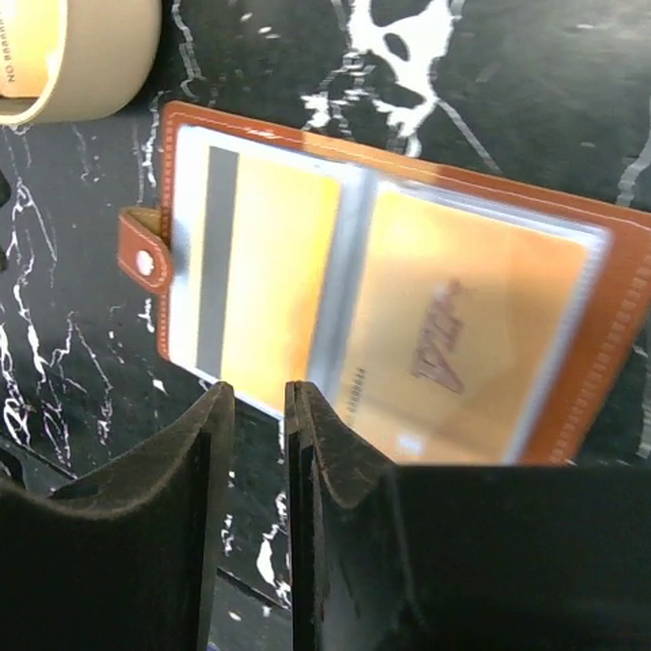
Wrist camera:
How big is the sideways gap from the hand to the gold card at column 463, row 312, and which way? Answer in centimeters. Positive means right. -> +5.6
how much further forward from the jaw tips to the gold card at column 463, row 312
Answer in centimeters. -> 1.3
